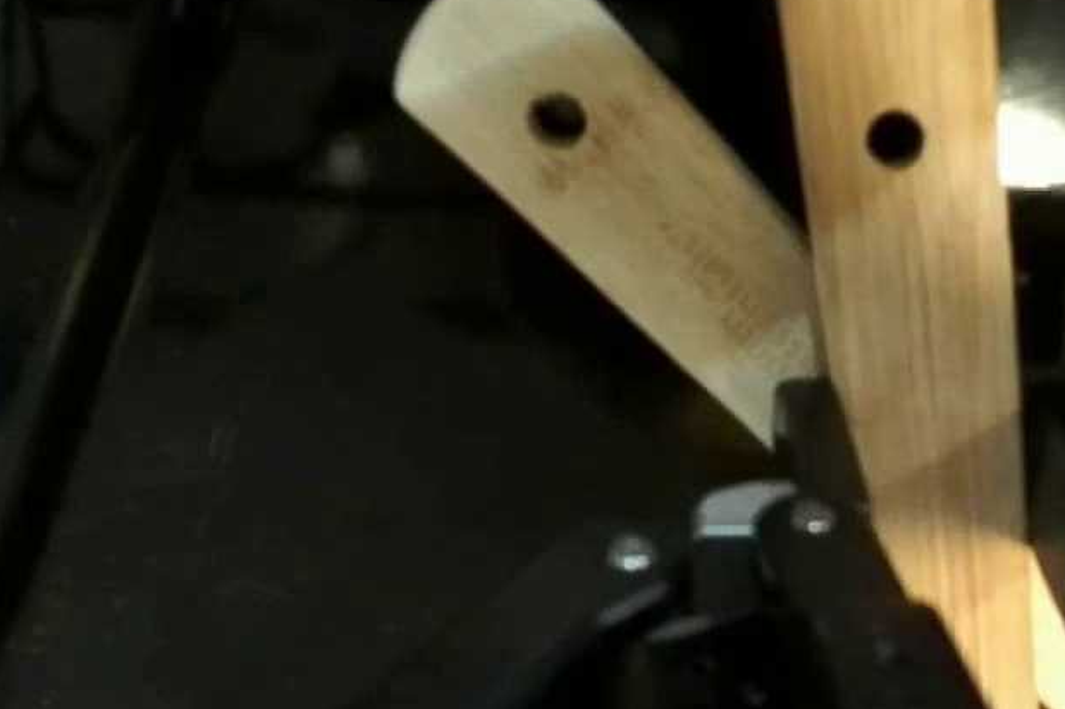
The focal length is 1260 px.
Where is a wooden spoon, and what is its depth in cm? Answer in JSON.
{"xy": [902, 36], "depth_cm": 14.8}
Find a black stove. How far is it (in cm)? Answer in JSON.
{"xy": [432, 415], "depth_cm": 18.5}
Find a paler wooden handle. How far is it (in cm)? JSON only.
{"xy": [621, 191], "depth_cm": 16.1}
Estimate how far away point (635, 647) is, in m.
0.111
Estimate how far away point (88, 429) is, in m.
0.182
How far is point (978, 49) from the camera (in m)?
0.150
